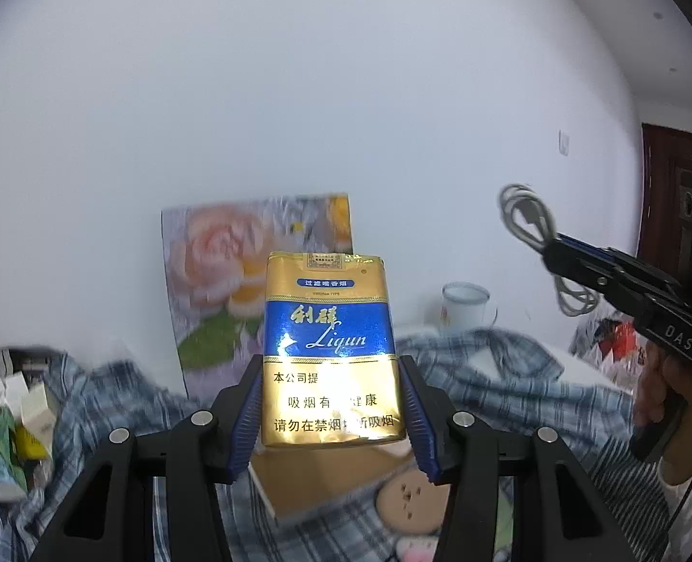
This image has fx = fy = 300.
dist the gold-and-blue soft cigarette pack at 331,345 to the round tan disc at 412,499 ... 0.242 m
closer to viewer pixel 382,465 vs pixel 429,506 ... pixel 429,506
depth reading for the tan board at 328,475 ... 0.285 m
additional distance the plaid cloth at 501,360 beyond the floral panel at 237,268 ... 0.078 m
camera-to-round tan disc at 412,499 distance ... 0.235 m
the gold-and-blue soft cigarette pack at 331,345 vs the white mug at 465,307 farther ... the white mug
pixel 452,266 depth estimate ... 0.676 m
